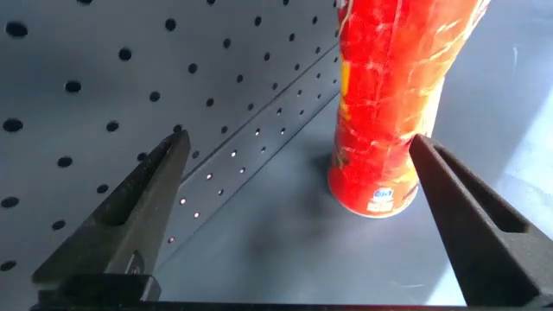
distance camera to pixel (289, 105) (centimetres) = 23
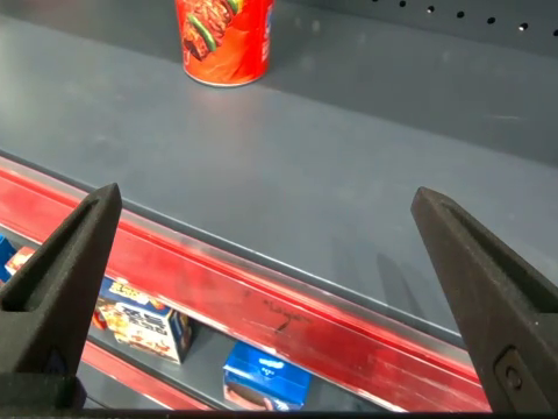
distance camera to pixel (347, 239) (centimetres) = 18
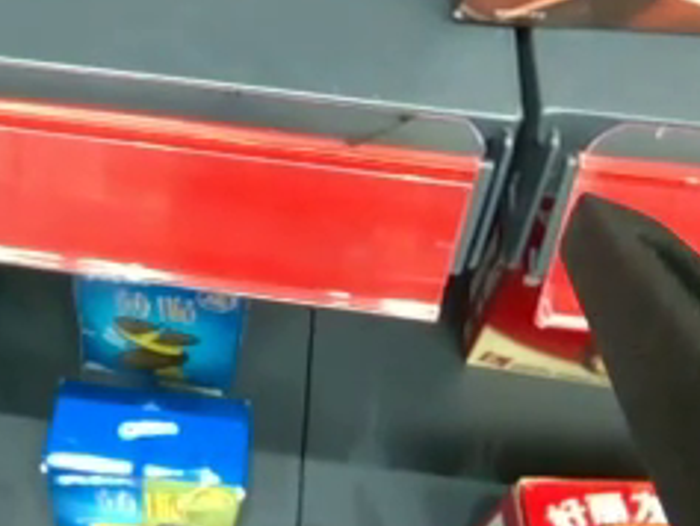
distance camera to pixel (459, 397) (centimetres) = 61
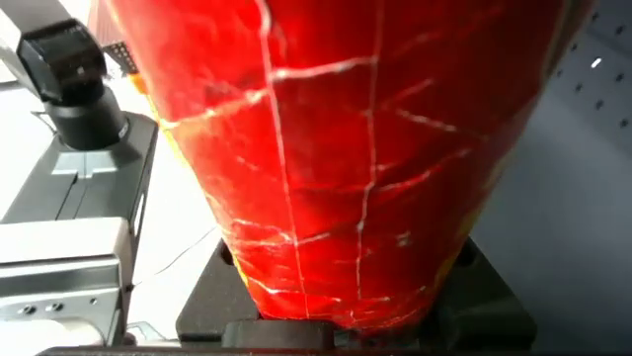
distance camera to pixel (76, 319) (centimetres) = 33
